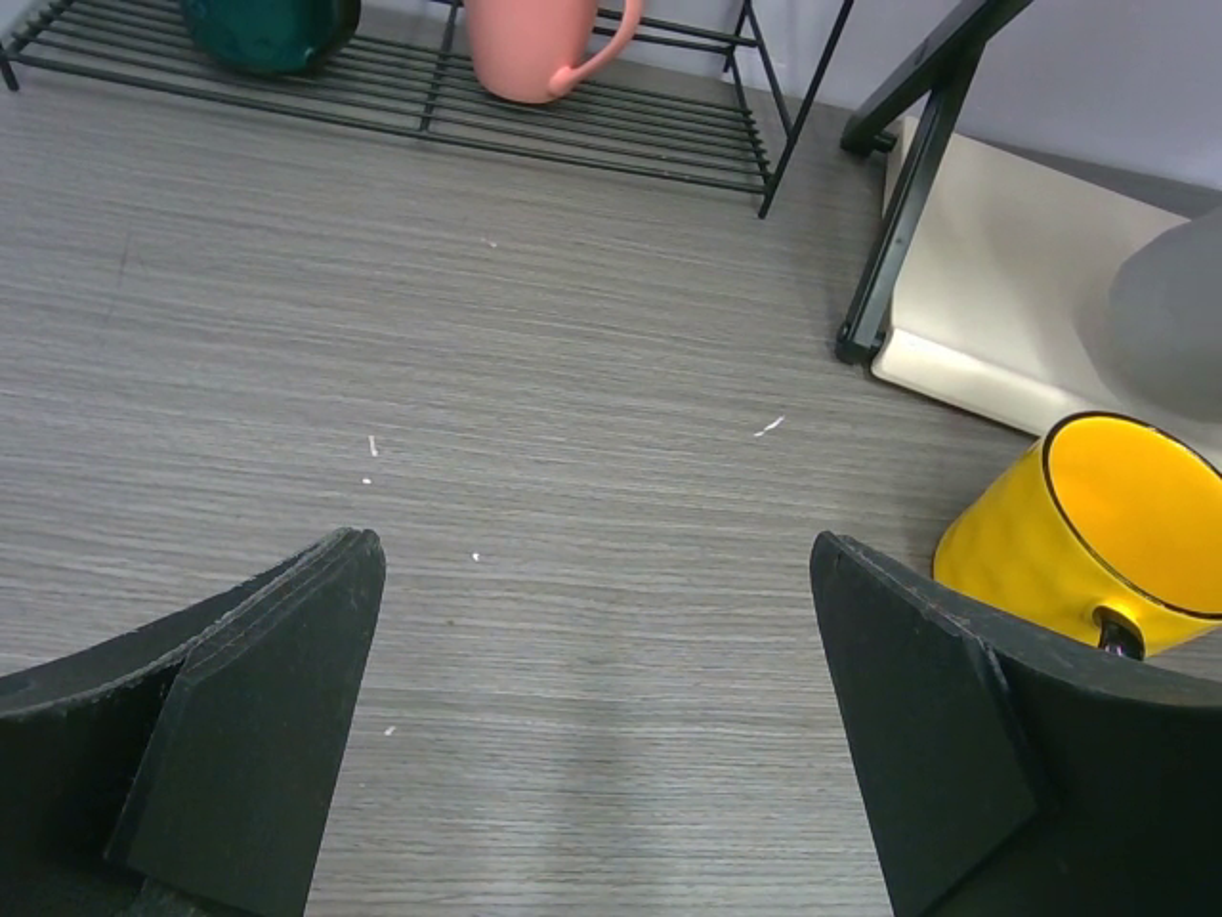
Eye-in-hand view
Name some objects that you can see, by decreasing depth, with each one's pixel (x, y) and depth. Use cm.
black wire rack: [384, 86], 45.8 cm
pink mug: [522, 50], 43.5 cm
gray cylindrical object: [1165, 300], 39.4 cm
black metal stand: [944, 65], 37.8 cm
yellow mug: [1110, 522], 31.7 cm

